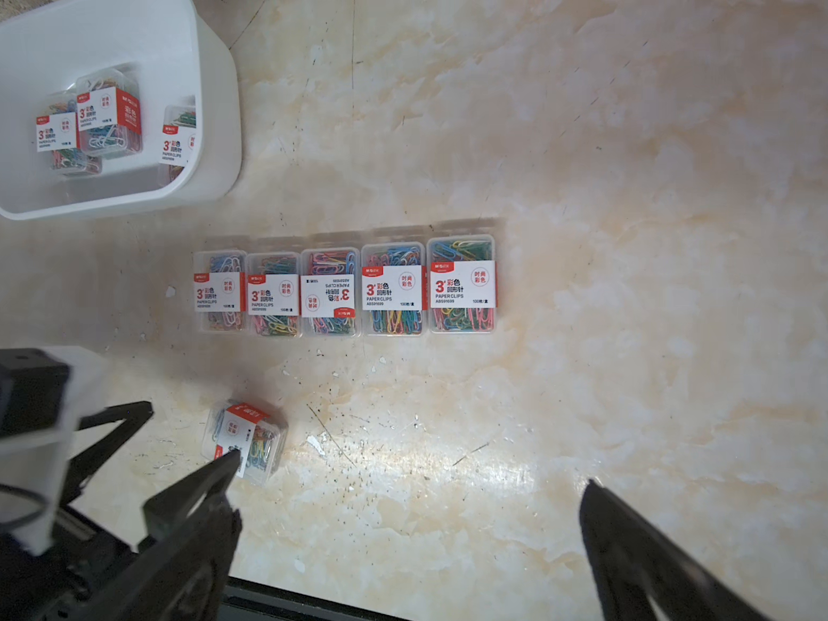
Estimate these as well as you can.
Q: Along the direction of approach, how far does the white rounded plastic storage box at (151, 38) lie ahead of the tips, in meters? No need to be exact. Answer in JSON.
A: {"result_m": 0.34}
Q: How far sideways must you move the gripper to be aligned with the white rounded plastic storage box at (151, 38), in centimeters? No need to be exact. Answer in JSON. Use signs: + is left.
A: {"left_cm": 24}
